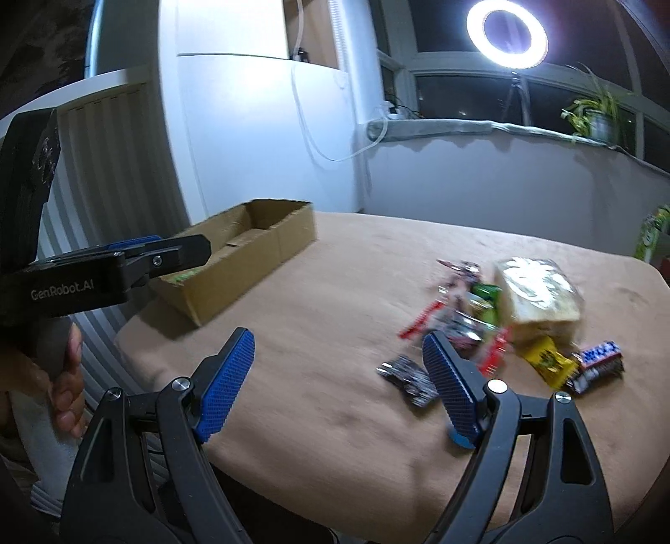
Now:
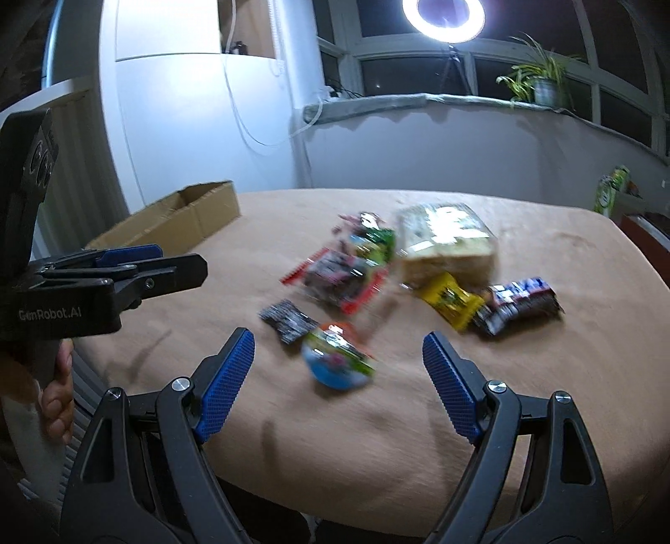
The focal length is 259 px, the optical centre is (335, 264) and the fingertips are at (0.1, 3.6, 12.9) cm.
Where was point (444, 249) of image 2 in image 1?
[549, 314]
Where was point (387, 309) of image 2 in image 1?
[499, 369]
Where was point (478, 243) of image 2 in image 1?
[570, 307]
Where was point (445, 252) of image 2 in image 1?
[550, 318]
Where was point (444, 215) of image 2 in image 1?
[538, 271]
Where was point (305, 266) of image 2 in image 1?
[423, 321]
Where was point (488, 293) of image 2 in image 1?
[576, 356]
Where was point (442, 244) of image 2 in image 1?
[545, 307]
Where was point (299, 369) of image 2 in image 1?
[429, 430]
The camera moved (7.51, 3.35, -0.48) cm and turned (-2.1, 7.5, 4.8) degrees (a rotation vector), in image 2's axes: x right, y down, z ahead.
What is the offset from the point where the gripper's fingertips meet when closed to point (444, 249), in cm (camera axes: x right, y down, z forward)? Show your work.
Match in image 1: (549, 314)
Lens distortion: too large to triangulate
Estimated depth ≈ 19.1 cm
Right of the camera ≈ 8.6 cm
Down from the camera ≈ -1.2 cm
Offset = (right, down, depth) - fingertips = (8.6, -1.2, 19.1) - (0.1, 3.6, 12.9) = (8.5, -4.8, 6.2) cm
If I closed now, would that point be between the fingertips? no
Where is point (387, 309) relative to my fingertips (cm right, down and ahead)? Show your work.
Match in image 1: (499, 369)
Lens distortion: too large to triangulate
Estimated depth ≈ 18.8 cm
Right of the camera ≈ 3.9 cm
Down from the camera ≈ 3.4 cm
Offset = (right, down, depth) - fingertips = (3.9, 3.4, 18.8) - (0.1, 3.6, 12.9) = (3.8, -0.2, 5.9) cm
If I closed now, would that point be between the fingertips? no
